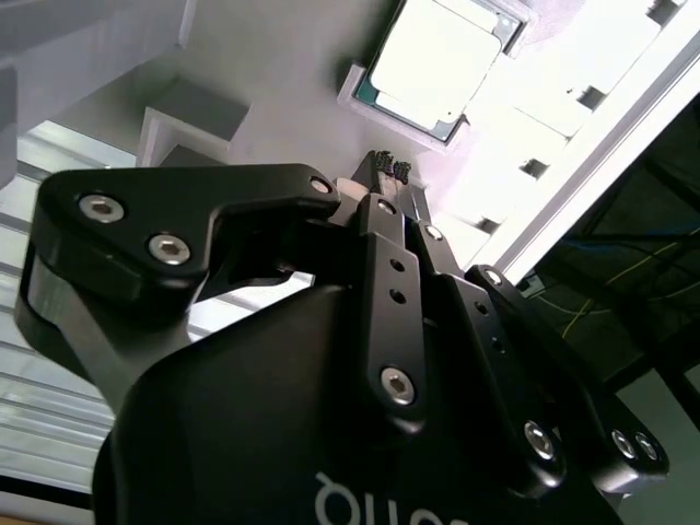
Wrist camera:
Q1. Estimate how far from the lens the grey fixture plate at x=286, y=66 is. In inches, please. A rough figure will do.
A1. around 7 inches

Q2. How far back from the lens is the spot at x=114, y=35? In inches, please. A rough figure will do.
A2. around 5 inches

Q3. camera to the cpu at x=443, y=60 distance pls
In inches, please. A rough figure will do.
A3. around 7 inches

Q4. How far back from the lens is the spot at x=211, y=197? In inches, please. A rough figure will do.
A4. around 4 inches

